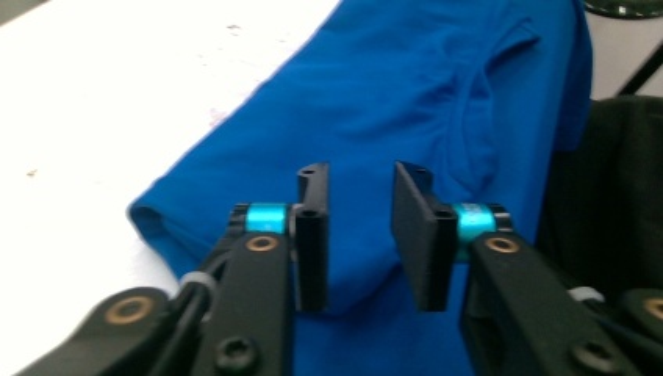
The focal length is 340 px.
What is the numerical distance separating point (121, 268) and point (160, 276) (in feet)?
0.074

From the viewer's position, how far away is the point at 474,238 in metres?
0.074

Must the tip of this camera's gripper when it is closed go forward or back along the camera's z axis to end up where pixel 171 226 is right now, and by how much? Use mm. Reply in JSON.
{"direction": "forward", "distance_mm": 24}

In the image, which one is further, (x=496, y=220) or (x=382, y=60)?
(x=382, y=60)

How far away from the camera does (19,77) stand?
0.950 ft

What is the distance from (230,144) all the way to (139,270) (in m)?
0.073

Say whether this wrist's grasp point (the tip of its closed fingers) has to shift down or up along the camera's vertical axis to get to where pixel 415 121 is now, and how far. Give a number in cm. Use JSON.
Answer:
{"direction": "up", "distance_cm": 3.8}

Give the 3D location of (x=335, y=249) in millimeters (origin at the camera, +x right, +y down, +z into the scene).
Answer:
(1, 23, 126)

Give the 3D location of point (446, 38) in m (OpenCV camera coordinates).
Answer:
(0.077, -0.100, 0.227)

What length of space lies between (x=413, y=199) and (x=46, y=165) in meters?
0.239

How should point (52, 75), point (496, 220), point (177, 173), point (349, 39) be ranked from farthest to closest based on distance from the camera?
point (52, 75), point (349, 39), point (177, 173), point (496, 220)

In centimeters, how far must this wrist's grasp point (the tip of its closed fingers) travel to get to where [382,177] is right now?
5.1

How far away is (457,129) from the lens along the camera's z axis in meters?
0.175

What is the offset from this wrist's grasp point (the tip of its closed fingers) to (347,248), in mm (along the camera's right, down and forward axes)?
(-4, 20, 14)

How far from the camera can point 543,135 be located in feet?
0.567

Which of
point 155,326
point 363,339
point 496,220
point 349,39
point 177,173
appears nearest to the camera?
point 155,326

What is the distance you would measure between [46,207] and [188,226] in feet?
0.392

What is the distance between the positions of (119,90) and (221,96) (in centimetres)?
8.8

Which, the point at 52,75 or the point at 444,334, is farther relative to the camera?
the point at 52,75

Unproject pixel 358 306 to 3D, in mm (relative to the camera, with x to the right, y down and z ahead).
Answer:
(9, 38, 108)

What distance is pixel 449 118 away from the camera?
0.606ft

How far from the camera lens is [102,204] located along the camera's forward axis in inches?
7.35

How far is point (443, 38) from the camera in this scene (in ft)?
0.747

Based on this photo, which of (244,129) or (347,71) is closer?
(244,129)

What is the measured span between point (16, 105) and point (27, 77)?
0.043m

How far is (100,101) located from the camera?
9.85 inches

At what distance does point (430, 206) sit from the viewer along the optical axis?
8.0 centimetres
